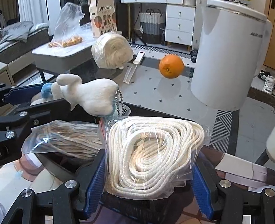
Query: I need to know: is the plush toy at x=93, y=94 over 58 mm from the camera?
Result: Yep.
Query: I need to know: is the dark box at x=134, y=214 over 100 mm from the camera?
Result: Yep.
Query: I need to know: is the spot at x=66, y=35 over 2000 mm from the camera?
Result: Nope.
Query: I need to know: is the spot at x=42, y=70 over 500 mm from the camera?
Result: Yep.
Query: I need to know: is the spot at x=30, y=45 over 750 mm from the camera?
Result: Yep.
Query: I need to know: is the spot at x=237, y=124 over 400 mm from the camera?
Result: Nope.
